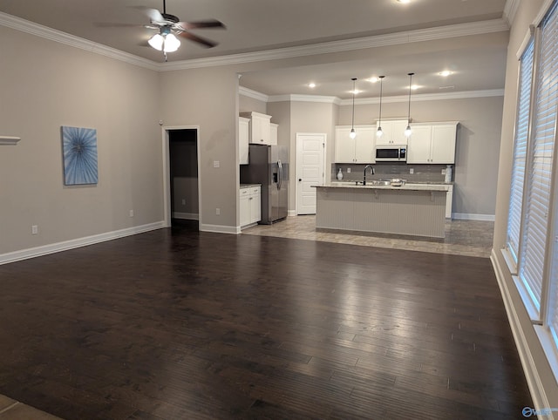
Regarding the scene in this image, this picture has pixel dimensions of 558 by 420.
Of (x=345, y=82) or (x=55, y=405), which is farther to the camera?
(x=345, y=82)

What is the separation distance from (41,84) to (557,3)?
18.8 ft

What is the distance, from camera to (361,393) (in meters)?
2.13

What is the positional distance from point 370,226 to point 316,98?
391 cm

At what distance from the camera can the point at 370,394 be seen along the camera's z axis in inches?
83.7

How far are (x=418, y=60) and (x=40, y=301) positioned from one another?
19.5 feet

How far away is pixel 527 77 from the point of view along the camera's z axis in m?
3.29

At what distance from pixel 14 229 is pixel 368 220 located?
5.46m

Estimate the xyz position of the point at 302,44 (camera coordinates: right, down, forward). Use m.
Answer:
(0.36, -2.58, 5.89)

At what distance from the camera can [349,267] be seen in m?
4.66

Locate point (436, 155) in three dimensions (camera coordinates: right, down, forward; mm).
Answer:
(3654, -1265, 8750)

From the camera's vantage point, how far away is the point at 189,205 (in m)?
8.76

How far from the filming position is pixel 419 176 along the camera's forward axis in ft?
30.1

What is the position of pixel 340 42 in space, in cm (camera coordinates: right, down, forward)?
(93, -253, 568)

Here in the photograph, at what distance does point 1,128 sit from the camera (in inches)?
185

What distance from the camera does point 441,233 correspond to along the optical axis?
6.37 metres

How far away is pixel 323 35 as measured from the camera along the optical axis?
5.41m

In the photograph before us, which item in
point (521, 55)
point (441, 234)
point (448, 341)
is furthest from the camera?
point (441, 234)

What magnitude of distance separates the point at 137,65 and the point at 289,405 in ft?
21.2

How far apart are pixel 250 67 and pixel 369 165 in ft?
14.3

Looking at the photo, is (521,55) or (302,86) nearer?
(521,55)

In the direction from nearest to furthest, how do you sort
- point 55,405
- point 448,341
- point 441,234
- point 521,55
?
point 55,405 → point 448,341 → point 521,55 → point 441,234

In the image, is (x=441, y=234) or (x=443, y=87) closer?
(x=441, y=234)
